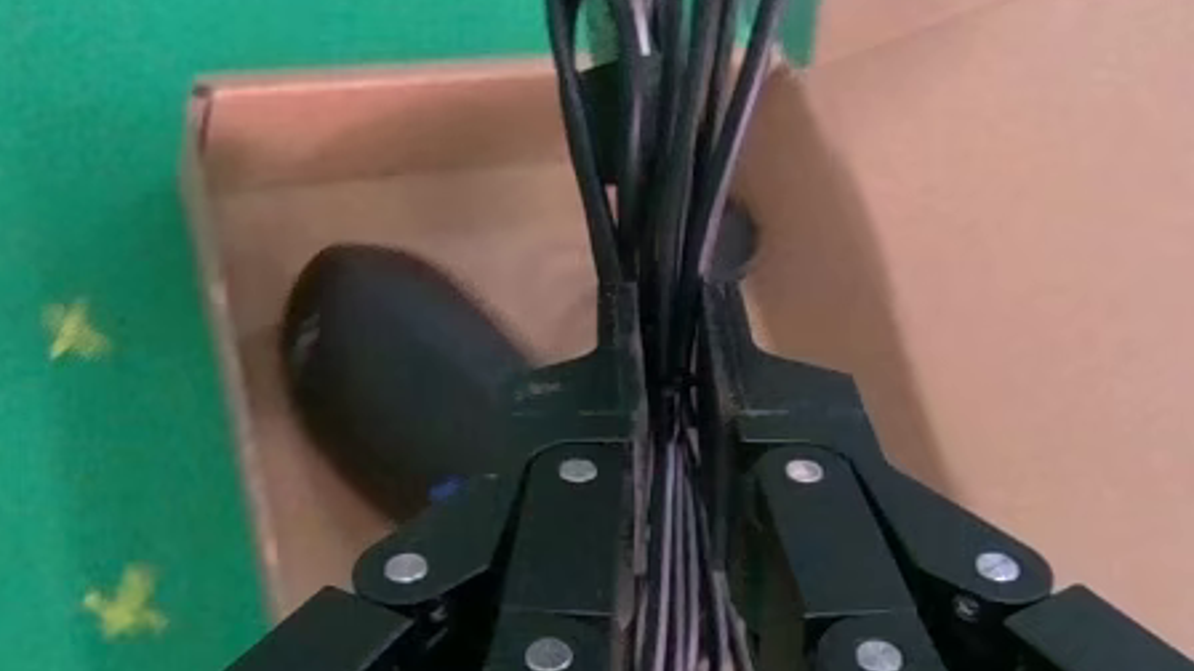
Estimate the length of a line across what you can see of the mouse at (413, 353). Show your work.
Physical span ≈ 5.8 cm
Endpoints: (319, 448), (472, 296)
Span in pixels = √((472 - 319)² + (448 - 296)²) = 216 px
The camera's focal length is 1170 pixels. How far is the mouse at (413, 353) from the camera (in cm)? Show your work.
Distance from the camera = focal length · physical span / span in pixels = 1170 · 5.8 / 216 = 31.4 cm
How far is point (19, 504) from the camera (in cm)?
28.4
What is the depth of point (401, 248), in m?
0.356
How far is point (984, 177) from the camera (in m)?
0.348
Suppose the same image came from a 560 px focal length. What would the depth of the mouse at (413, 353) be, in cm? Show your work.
Distance from the camera = focal length · physical span / span in pixels = 560 · 5.8 / 216 = 15.0 cm
